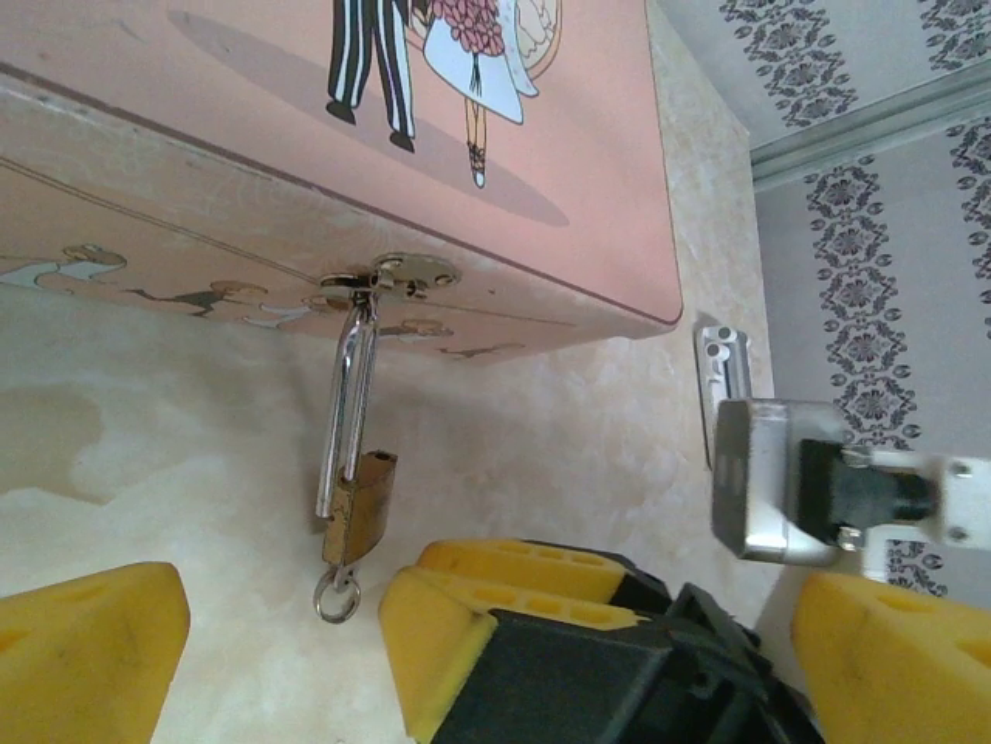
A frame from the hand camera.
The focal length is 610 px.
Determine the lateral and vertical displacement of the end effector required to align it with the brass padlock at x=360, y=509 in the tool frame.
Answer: Shift 38mm left and 42mm down.
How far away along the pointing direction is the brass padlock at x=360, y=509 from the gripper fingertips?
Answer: Looks like 75mm.
